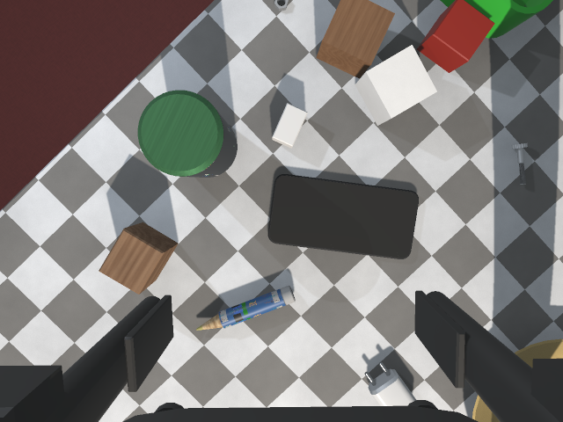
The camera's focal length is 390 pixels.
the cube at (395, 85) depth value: 36.7 cm
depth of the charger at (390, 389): 41.7 cm
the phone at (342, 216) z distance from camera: 41.8 cm
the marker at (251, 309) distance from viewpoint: 41.3 cm
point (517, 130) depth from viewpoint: 42.2 cm
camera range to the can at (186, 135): 29.6 cm
